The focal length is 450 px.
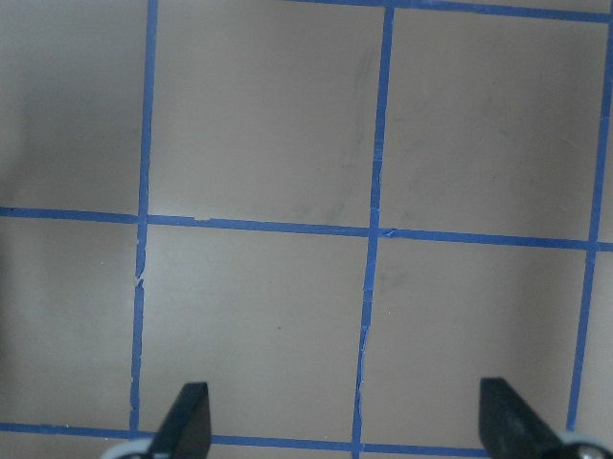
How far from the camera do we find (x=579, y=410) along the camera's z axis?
474 mm

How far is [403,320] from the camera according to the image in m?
0.465

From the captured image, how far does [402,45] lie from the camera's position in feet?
1.460

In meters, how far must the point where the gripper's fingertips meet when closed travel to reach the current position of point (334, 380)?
0.325

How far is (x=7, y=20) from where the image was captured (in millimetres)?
440

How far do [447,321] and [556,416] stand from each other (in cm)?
16.0

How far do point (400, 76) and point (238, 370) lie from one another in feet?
1.133

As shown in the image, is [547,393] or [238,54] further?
[547,393]

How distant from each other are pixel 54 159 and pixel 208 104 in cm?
16.6

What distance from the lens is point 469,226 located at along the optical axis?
0.459 meters

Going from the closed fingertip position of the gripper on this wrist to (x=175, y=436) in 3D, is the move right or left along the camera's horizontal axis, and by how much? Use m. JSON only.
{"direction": "left", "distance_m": 0.046}

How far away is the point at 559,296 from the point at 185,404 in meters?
0.450

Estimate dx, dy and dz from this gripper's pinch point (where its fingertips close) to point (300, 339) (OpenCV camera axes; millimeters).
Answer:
(-20, 56, 305)

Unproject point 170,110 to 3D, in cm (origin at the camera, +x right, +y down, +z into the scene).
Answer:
(-13.8, -12.2, 44.7)

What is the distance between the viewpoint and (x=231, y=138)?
0.450 meters

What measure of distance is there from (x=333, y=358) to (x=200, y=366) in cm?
14.0

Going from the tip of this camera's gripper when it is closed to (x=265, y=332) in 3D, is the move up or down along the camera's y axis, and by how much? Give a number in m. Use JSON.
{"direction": "down", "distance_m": 0.048}

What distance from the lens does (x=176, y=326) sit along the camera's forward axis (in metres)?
0.462

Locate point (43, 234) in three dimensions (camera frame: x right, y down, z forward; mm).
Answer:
(-270, 3, 454)

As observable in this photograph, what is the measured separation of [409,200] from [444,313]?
0.407 ft

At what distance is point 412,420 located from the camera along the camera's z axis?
47.4 cm

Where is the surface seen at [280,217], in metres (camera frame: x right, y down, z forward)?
(-0.028, -0.014, 0.456)

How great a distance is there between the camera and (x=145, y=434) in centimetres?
47.1
